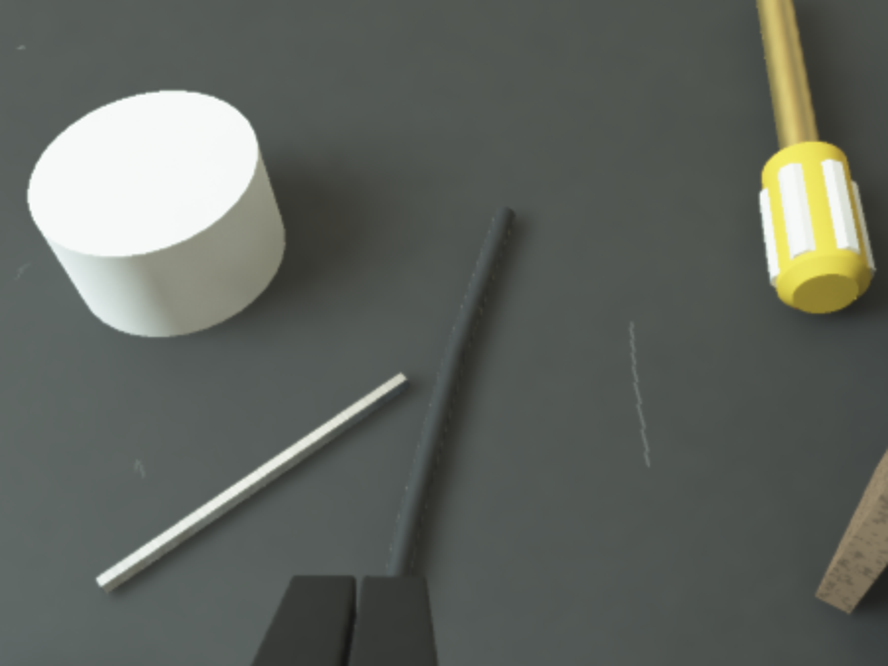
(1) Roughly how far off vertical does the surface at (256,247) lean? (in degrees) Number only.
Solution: 0
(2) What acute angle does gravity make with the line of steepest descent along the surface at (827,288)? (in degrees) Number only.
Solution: 0
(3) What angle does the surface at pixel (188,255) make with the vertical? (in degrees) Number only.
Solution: 0
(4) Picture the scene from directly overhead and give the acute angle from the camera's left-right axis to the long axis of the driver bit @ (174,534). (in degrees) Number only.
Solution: 38
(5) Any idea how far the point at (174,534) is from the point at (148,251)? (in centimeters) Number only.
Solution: 6.6
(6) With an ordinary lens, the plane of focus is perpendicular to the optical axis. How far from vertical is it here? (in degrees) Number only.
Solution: 53
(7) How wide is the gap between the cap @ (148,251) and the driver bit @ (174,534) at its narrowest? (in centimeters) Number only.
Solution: 4.5
